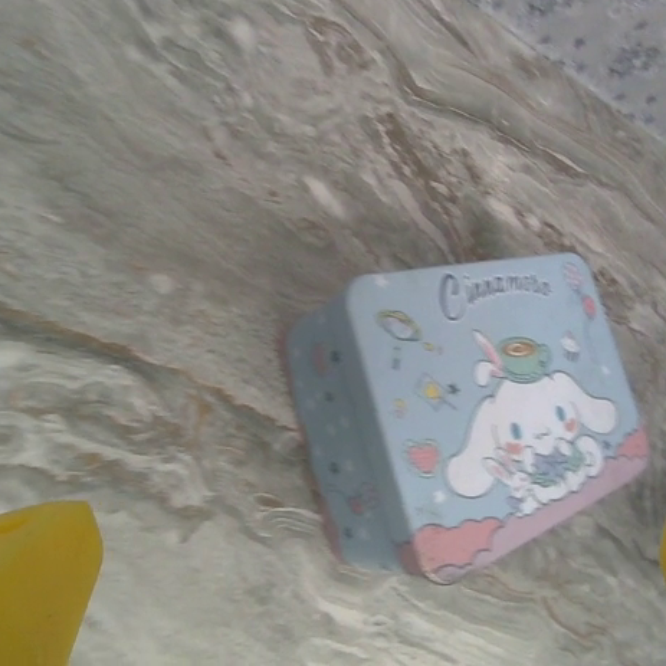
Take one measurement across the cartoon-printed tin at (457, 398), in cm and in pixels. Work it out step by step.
Actual size ≈ 12.7 cm
Edge pixels: (415, 271), (509, 551)
Size in pixels = sqrt((509 - 415)^2 + (551 - 271)^2) = 295 px
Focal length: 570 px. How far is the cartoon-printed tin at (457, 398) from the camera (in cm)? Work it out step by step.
Distance from the camera = focal length * actual size / size in pixels = 570 * 12.7 / 295 = 24.5 cm
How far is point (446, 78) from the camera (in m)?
0.44
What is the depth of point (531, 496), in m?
0.26
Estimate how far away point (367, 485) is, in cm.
23.9
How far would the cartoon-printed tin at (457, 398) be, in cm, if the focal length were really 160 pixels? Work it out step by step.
Distance from the camera = focal length * actual size / size in pixels = 160 * 12.7 / 295 = 6.9 cm
